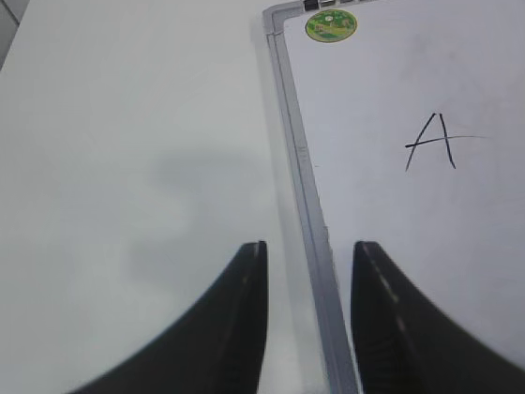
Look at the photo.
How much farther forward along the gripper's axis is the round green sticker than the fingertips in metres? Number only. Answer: 0.410
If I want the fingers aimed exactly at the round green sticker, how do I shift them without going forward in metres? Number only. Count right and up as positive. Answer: (+0.027, +0.026)
